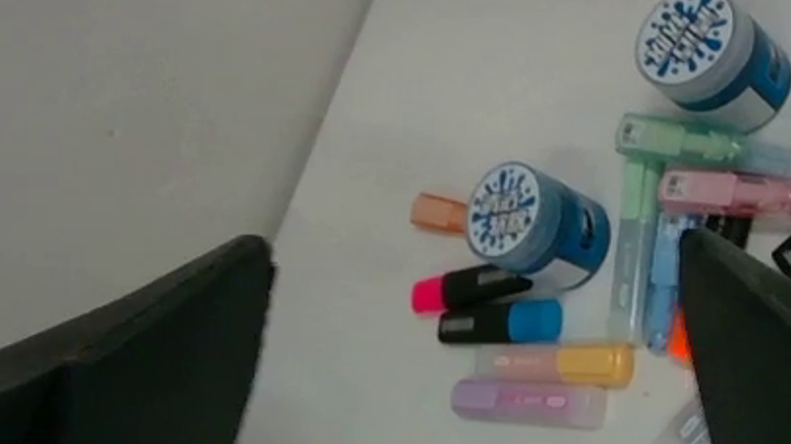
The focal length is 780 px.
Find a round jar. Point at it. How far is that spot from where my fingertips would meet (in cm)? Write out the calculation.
Where the fingertips would meet: pixel (473, 248), depth ~ 14.9 cm
Round jar: pixel (703, 53), depth ~ 41.0 cm
Ahead = object depth - fingertip depth = 41.0 - 14.9 = 26.1 cm
Right of the fingertips ~ 11.3 cm
Down from the fingertips ~ -6.9 cm
Distance = sqrt(ahead**2 + right**2 + down**2) = sqrt(26.1**2 + 11.3**2 + (-6.9)**2) = 29.3 cm
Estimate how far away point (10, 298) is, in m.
0.64
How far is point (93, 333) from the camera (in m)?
0.09
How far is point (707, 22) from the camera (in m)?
0.42
